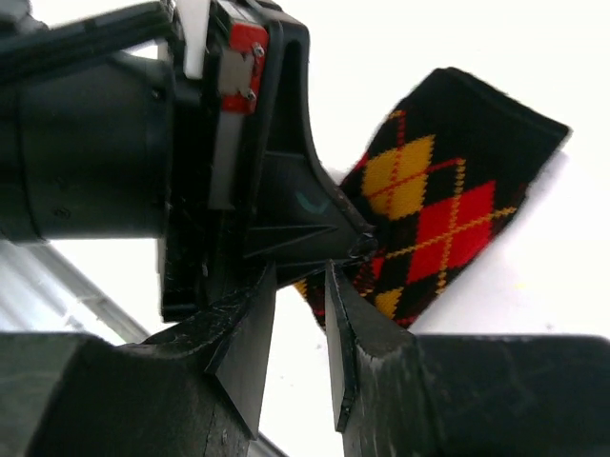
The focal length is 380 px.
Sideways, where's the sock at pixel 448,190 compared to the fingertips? 70 mm to the right
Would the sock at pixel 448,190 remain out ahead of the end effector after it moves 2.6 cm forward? Yes
